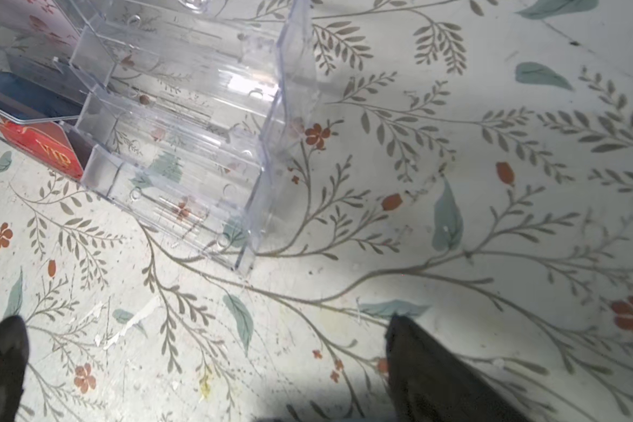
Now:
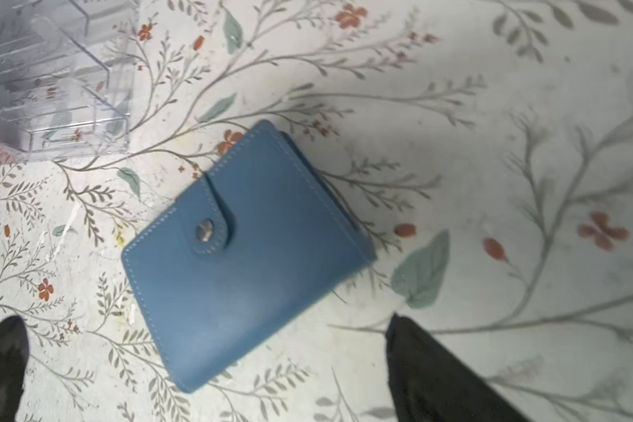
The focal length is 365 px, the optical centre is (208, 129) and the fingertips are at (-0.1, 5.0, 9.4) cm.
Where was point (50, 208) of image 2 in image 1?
[118, 279]
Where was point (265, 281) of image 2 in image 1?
out of view
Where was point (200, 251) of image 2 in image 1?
out of view
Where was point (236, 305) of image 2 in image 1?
out of view
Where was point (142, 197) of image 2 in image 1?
[250, 353]
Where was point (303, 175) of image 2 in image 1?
out of view
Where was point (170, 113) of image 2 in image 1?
[323, 269]
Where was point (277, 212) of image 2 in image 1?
out of view
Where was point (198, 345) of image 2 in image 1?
out of view
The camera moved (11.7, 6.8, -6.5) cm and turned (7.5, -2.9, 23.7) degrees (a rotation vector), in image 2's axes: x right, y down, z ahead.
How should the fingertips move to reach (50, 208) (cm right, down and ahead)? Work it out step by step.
Same point in image 1: (118, 279)
Lens distortion: small
Corrected for the turn = (118, 279) rotated by (-7.5, 2.9, -23.7) degrees = (213, 358)
Parallax in x = 213 - 50 = 163 px
Pixels from centre = 213 - 208 = 5 px
Depth = (focal length * move right - pixels from centre * move ahead) / parallax = (365 * 11.7 - 5 * (-6.5)) / 163 = (4270.5 - (-32.5)) / 163 = 4303 / 163 = 26.4 cm
Right of the camera ≈ -11.4 cm
Down from the camera ≈ 5.3 cm
Offset = (right, down, depth) - fingertips = (-11.4, 5.3, 26.4) - (-0.1, 5.0, 9.4) = (-11.3, 0.3, 17.0) cm
Would the fingertips close on that exact spot? no
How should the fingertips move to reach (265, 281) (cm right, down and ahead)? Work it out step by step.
Same point in image 1: out of view, so can't triangulate
Depth ≈ 15.4 cm
Right of the camera ≈ 2.4 cm
Down from the camera ≈ 6.0 cm
Offset = (right, down, depth) - fingertips = (2.4, 6.0, 15.4) - (-0.1, 5.0, 9.4) = (2.5, 1.0, 6.0) cm
Would the fingertips close on that exact spot? no
